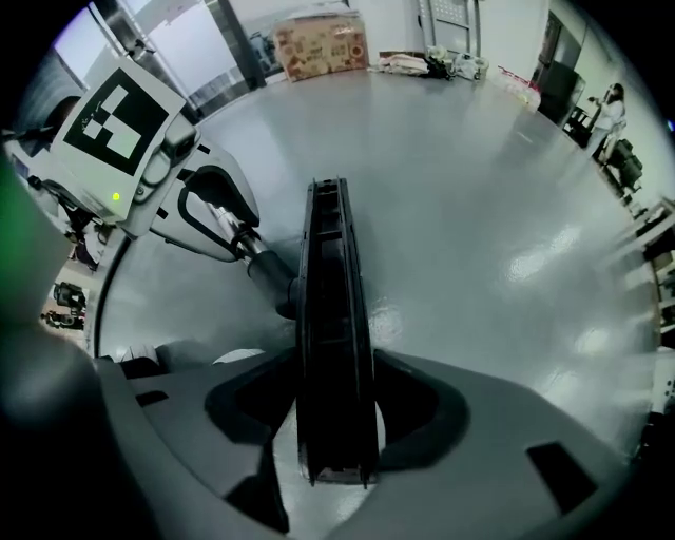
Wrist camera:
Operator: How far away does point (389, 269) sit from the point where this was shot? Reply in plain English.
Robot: Point (389, 269) sits 19.0 centimeters from the camera.
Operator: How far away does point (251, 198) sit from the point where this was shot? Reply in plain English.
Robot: Point (251, 198) sits 18.7 centimeters from the camera.
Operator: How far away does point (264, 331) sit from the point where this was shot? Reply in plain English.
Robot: Point (264, 331) sits 19.3 centimeters from the camera.
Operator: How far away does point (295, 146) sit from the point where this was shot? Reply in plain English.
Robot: Point (295, 146) sits 31.2 centimeters from the camera.
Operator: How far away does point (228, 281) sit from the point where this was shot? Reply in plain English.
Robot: Point (228, 281) sits 22.3 centimeters from the camera.
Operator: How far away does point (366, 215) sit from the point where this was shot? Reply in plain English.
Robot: Point (366, 215) sits 21.9 centimeters from the camera.
